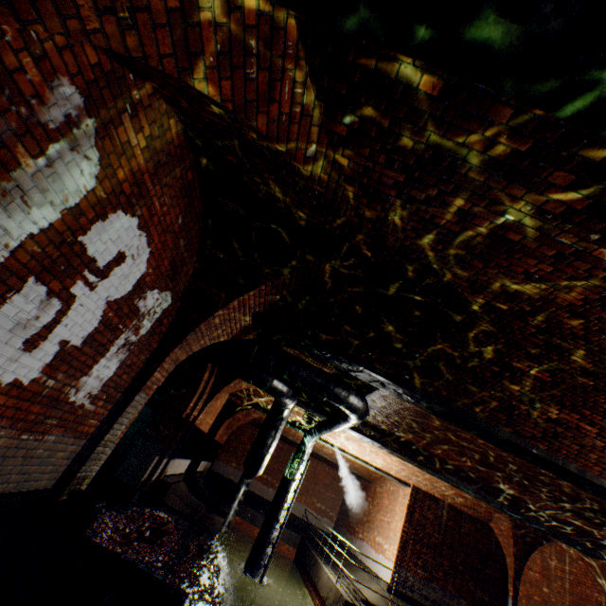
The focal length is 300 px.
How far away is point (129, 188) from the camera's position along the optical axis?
3062 mm

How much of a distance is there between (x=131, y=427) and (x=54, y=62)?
30.8ft

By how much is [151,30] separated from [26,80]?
863 millimetres

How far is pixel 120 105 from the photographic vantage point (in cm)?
257

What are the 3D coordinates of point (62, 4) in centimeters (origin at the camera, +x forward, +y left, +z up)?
(154, 122, 152)

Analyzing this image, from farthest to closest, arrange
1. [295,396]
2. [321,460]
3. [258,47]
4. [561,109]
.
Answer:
[321,460] → [295,396] → [258,47] → [561,109]

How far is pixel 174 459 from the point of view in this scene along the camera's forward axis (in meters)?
9.10

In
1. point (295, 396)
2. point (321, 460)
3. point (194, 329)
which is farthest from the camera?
point (321, 460)

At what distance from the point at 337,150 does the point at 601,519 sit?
11.4 meters

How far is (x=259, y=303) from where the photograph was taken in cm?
547

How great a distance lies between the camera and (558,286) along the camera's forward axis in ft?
9.96

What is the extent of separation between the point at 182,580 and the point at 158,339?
5.53 m

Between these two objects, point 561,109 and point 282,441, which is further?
point 282,441

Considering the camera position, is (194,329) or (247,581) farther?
(247,581)

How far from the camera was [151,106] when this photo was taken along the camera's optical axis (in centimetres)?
287

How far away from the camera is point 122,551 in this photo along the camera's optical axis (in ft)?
18.8

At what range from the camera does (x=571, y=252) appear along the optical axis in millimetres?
2633

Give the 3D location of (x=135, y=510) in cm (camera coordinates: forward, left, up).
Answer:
(751, 414, -515)

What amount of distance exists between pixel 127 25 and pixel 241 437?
79.5 ft

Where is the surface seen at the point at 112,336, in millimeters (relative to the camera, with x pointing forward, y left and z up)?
(3893, 2451, -432)

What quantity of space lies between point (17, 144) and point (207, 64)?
1376 millimetres

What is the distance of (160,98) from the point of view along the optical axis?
292 centimetres

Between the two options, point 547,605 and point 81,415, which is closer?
point 81,415
